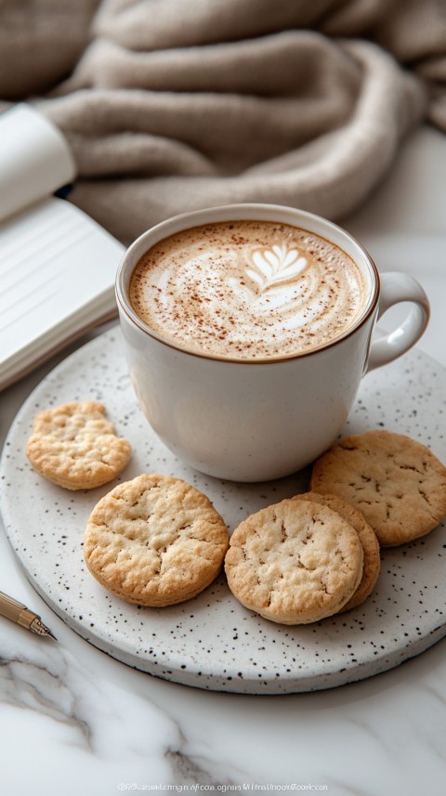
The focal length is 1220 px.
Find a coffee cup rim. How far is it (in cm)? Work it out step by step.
Pixel: (242, 215)
Edge pixels: (117, 269), (375, 267)
Size in pixels = √((375 - 117)² + (269 - 267)²) = 258 px
True size ≈ 10.3 cm
Depth = focal length × true size / size in pixels = 1220 × 10.3 / 258 = 48.7 cm
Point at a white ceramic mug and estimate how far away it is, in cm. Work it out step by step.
Pixel: (261, 391)
Edge pixels: (147, 413), (428, 305)
Size in pixels = √((428 - 147)² + (413 - 305)²) = 301 px
True size ≈ 11.1 cm
Depth = focal length × true size / size in pixels = 1220 × 11.1 / 301 = 45.0 cm
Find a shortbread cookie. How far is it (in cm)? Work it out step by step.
Pixel: (154, 541)
Edge pixels: (85, 541), (227, 541)
Size in pixels = 227 - 85 = 142 px
True size ≈ 5.1 cm
Depth = focal length × true size / size in pixels = 1220 × 5.1 / 142 = 43.8 cm
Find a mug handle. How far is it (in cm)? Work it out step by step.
Pixel: (408, 327)
Edge pixels: (385, 364), (410, 276)
Size in pixels = √((410 - 385)² + (364 - 276)²) = 91 px
True size ≈ 3.7 cm
Depth = focal length × true size / size in pixels = 1220 × 3.7 / 91 = 49.6 cm
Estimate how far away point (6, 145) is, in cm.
59.9
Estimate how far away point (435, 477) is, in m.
0.464
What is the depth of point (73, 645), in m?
0.431
